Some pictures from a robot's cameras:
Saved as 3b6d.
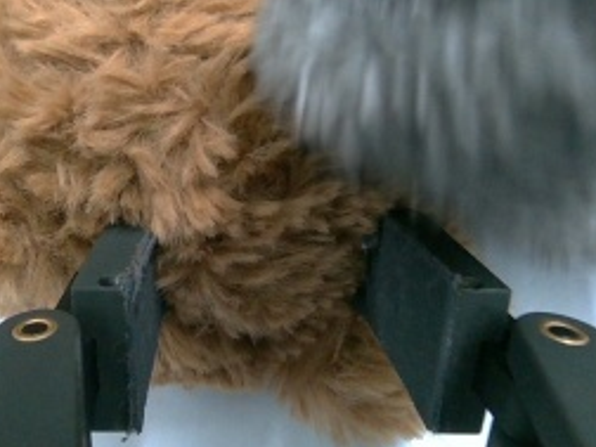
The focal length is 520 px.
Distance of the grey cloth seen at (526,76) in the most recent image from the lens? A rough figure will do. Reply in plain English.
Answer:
Roughly 0.08 metres.
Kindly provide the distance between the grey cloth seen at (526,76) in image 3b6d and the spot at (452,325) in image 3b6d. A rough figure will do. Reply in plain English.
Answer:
Around 0.04 metres.
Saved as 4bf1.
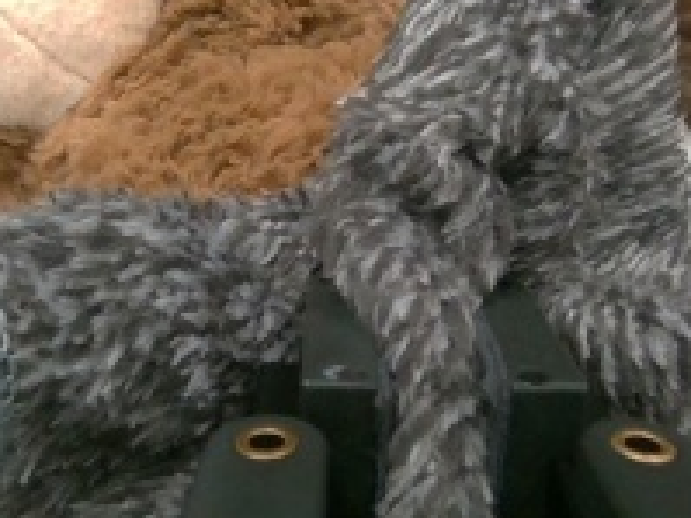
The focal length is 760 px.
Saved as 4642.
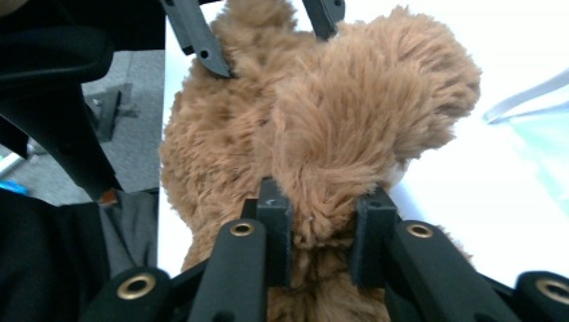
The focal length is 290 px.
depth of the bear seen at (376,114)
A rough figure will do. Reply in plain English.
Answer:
The camera is 0.08 metres from the bear seen at (376,114).
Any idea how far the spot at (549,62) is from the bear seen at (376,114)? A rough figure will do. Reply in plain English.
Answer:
Around 0.33 metres.
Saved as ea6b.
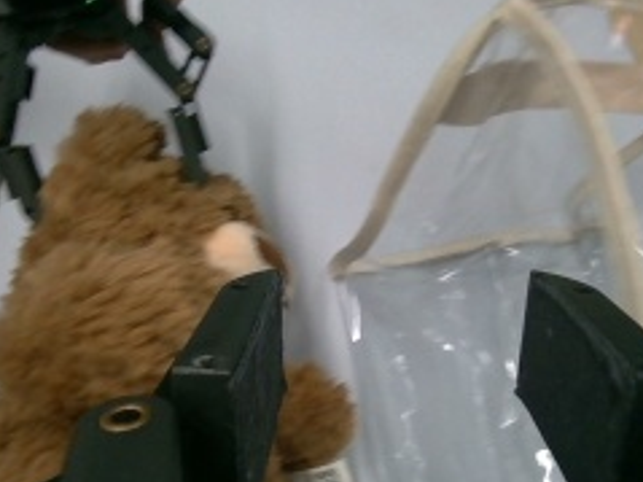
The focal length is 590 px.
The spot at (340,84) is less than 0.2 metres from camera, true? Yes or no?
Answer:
No
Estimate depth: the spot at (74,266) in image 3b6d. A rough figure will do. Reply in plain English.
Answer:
About 0.09 metres from the camera.
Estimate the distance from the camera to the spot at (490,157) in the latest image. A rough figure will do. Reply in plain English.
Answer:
Depth: 0.43 metres.
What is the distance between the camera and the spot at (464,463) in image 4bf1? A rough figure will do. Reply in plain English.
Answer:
Roughly 0.08 metres from the viewpoint.
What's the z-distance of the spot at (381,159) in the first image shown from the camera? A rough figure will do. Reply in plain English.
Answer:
The spot at (381,159) in the first image shown sits about 0.10 metres away.
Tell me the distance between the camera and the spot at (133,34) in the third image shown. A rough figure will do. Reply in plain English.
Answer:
The spot at (133,34) in the third image shown sits about 1.12 metres away.
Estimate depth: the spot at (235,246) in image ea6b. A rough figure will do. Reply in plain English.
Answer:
Roughly 0.26 metres.
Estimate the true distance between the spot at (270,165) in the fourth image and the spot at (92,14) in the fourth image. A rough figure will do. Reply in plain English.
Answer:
My estimate is 0.17 metres.
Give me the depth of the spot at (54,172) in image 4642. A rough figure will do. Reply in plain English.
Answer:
The depth is 1.10 metres.
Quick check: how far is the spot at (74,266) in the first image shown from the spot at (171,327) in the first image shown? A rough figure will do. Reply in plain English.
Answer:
Around 0.02 metres.
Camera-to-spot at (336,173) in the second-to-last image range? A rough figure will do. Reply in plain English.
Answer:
It's 0.08 metres away.
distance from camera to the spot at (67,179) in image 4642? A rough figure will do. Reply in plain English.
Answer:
The camera is 1.08 metres from the spot at (67,179) in image 4642.
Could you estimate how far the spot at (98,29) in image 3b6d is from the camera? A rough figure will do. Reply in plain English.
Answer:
Estimated at 0.08 metres.
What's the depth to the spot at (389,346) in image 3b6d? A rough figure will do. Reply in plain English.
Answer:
Its depth is about 0.09 metres.
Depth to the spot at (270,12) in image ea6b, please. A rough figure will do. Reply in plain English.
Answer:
The camera is 0.51 metres from the spot at (270,12) in image ea6b.
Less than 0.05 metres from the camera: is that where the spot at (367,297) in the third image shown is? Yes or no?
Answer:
No
